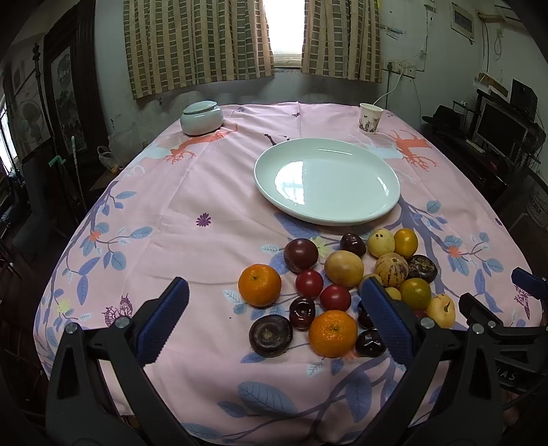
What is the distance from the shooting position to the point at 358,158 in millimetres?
403

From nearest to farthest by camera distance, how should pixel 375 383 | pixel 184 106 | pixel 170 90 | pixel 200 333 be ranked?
pixel 375 383, pixel 200 333, pixel 170 90, pixel 184 106

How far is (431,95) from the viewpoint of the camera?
0.971 m

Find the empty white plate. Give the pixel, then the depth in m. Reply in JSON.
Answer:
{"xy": [327, 180], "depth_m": 0.366}

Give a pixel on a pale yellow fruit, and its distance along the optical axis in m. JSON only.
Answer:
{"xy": [441, 310], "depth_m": 0.159}

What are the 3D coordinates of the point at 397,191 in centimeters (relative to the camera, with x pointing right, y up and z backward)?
(20.0, 4.2, -30.0)

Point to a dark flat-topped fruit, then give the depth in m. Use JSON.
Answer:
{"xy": [271, 335], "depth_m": 0.173}

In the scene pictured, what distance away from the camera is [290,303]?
0.700 ft

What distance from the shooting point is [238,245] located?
0.273 meters

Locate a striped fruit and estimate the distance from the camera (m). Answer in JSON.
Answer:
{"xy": [391, 268], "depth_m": 0.201}

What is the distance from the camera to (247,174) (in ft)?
1.303

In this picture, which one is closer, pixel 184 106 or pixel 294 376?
pixel 294 376

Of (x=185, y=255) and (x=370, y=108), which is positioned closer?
(x=185, y=255)

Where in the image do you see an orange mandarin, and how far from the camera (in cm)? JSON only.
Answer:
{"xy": [259, 285], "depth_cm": 19.8}

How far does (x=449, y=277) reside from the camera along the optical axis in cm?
20.9

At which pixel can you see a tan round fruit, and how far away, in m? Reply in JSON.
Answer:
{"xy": [343, 268], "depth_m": 0.210}

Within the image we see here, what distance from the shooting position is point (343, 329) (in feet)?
0.514

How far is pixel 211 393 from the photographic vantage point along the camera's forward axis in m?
0.132

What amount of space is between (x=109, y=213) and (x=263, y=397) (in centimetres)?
39.7

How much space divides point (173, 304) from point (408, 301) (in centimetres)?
21.8

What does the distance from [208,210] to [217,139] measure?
0.289 meters

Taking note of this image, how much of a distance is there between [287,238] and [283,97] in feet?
3.744

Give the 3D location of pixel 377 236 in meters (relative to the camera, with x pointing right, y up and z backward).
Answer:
(0.126, -0.023, -0.237)
